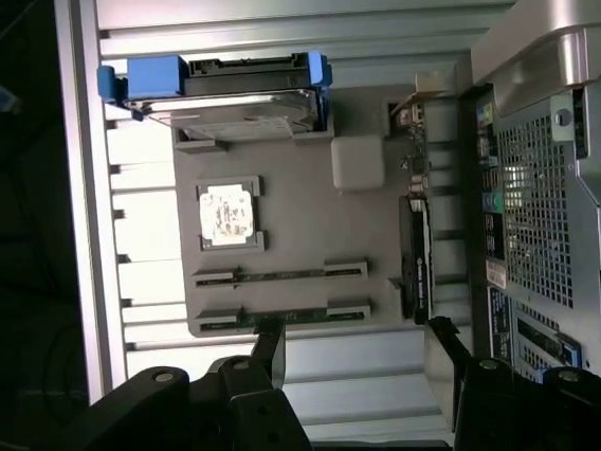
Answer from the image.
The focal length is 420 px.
[INFO] breadth of the square silver processor chip @ (225,204): 44mm.
[INFO] viewer distance to the square silver processor chip @ (225,204): 345mm.
